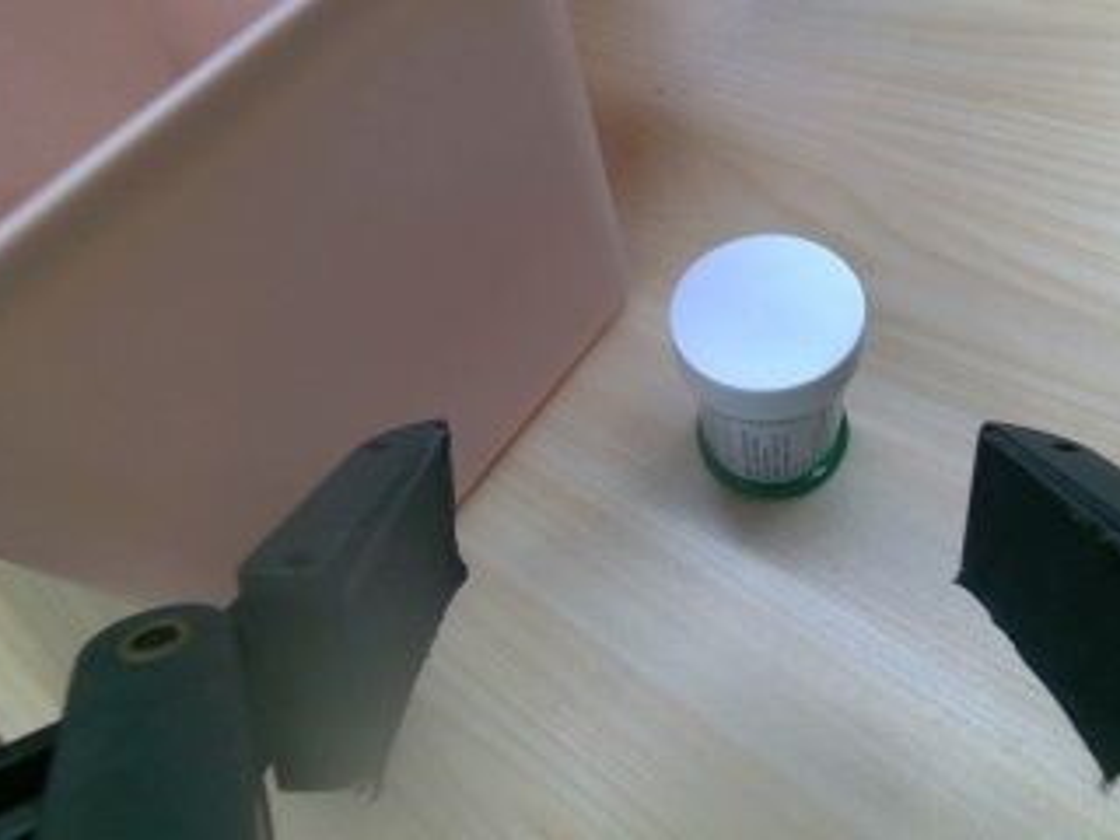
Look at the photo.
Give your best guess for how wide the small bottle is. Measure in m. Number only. 0.035
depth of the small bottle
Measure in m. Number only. 0.158
